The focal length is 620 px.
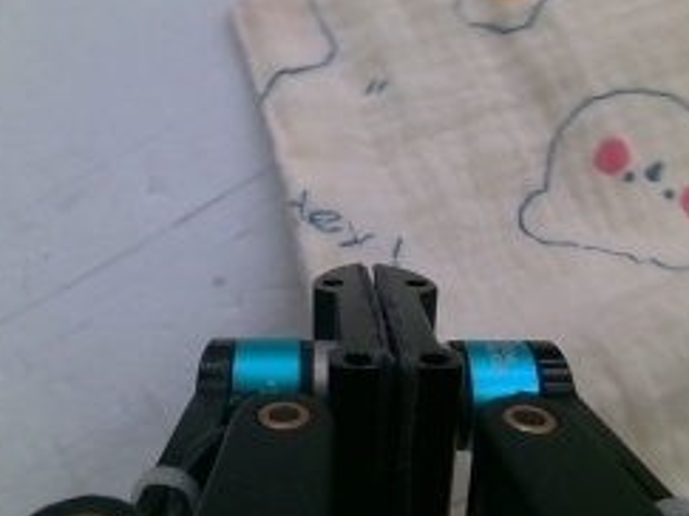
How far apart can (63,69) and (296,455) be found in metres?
0.140

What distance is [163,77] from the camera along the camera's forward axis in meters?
0.162

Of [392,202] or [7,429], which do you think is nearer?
[7,429]

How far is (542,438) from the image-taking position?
0.069m

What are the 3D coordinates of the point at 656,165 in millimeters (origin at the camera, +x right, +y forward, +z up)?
(70, 144, 21)

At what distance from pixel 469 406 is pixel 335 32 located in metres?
0.124

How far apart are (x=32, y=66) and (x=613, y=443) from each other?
163 millimetres

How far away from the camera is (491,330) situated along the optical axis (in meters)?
0.116

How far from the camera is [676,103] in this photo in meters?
0.156

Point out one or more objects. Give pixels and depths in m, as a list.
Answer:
- mat (460, 137): 0.155 m

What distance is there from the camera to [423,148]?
15.4 cm

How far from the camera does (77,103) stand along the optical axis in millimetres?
157

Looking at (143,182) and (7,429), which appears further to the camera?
(143,182)

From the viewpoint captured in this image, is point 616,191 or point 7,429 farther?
point 616,191

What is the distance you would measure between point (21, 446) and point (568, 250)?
0.117 m

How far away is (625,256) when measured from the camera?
0.417 ft

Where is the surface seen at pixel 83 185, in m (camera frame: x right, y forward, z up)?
(-0.063, 0.145, 0.017)

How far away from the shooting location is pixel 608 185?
5.52 inches
